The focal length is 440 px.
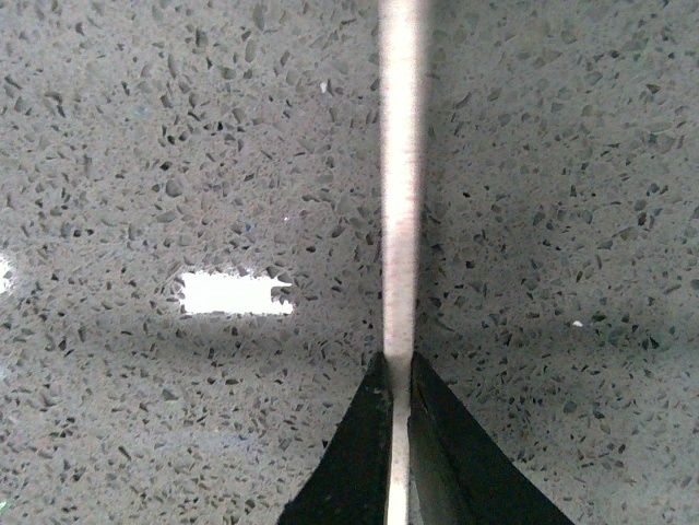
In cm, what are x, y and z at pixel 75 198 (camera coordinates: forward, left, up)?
(9.8, 6.2, 1.6)

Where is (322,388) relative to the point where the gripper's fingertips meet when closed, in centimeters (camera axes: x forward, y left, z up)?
(0.6, 1.5, -0.7)

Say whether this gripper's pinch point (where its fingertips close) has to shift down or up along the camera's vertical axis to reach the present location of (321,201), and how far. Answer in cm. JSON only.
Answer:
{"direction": "up", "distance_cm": 3.7}

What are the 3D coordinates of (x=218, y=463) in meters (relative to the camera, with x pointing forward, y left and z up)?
(0.113, 0.034, -0.051)

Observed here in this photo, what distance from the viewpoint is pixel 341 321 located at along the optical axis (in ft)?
0.335

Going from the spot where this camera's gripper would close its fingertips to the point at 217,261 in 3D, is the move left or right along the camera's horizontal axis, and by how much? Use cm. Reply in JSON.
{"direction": "left", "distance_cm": 3.8}

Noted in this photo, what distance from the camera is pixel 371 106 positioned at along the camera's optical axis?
90mm

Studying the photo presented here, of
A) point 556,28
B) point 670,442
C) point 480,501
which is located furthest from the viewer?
point 670,442

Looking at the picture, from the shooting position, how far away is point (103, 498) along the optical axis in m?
0.117

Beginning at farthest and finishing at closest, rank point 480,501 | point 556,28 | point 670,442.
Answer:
point 670,442 → point 556,28 → point 480,501

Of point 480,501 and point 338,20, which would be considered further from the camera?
point 338,20

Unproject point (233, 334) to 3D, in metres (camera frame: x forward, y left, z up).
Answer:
(0.104, 0.028, -0.016)

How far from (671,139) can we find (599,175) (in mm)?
16

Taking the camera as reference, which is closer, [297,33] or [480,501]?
[480,501]

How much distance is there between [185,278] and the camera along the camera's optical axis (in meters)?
0.101

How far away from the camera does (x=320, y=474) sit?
2.53 inches

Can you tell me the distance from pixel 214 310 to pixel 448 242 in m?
0.057

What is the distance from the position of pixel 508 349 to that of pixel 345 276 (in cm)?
4.2

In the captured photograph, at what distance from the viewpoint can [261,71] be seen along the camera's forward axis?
0.090 metres

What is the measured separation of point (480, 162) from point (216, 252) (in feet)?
0.202

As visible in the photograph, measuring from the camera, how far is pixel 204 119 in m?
0.093

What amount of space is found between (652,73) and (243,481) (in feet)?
0.438

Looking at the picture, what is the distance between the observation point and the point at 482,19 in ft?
0.281

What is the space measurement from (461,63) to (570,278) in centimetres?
5.3

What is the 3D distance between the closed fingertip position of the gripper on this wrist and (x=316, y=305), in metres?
0.021

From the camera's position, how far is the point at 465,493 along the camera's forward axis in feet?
0.212

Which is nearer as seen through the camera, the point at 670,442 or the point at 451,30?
the point at 451,30
